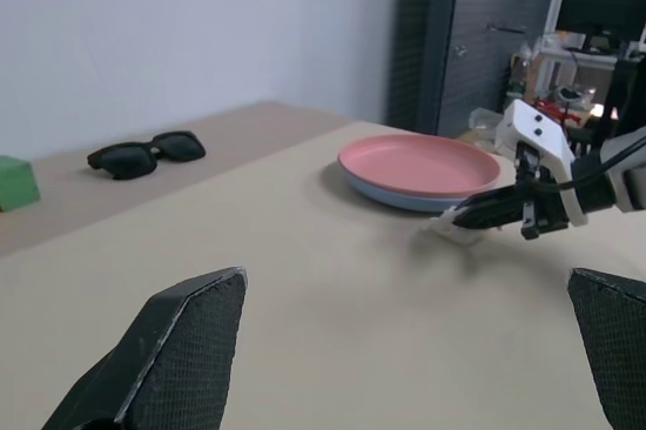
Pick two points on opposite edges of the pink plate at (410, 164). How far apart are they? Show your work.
Physical size ≈ 19.3 cm
Opposite edges: (338, 158), (500, 172)
Size in the image = √((500 − 338)² + (172 − 158)²) = 163 px
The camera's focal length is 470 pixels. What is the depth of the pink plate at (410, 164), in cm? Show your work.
Depth = focal length × physical size / size in the image = 470 × 19.3 / 163 = 55.7 cm
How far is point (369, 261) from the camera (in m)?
0.404
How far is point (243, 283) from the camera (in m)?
0.104
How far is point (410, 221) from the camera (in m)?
0.476
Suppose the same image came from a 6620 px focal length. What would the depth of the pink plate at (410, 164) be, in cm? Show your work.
Depth = focal length × physical size / size in the image = 6620 × 19.3 / 163 = 783.8 cm
